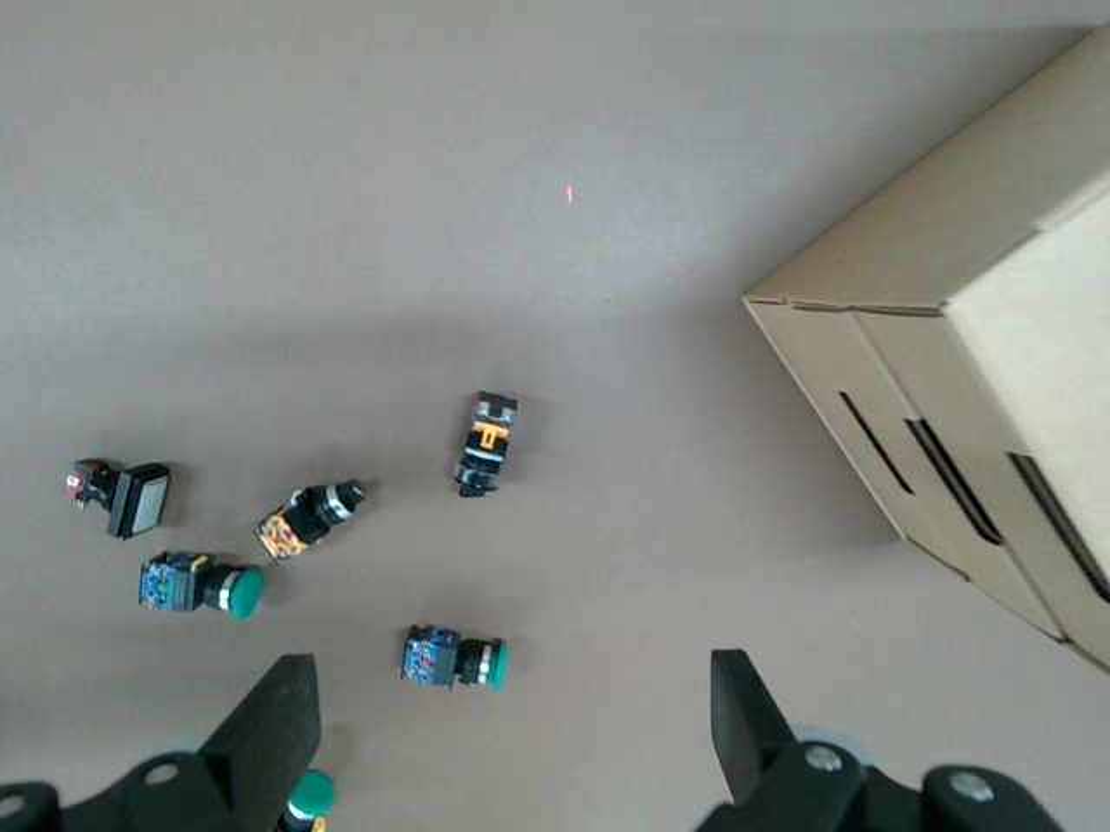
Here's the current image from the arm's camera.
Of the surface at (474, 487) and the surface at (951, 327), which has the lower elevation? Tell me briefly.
The surface at (474, 487) is lower.
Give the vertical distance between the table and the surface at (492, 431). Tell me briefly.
Its height is 3.3 cm.
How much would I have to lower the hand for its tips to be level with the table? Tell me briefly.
The tips are 35.0 cm up.
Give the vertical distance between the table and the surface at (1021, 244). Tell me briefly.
It's 25.0 cm up.
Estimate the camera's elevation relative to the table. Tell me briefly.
The camera is at 49.9 cm.
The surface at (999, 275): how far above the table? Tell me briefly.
Its height is 25.2 cm.
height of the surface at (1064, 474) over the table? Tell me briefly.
It's 25.4 cm up.
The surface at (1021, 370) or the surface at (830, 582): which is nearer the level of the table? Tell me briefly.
The surface at (830, 582) is lower.
